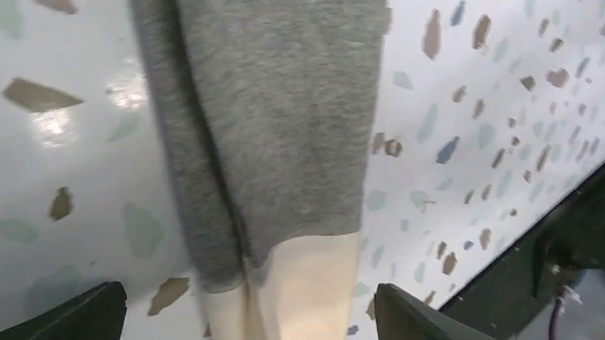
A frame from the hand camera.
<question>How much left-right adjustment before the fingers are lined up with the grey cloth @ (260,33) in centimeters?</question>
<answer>0.5 to the right</answer>
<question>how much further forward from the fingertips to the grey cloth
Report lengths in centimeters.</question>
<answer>4.9</answer>
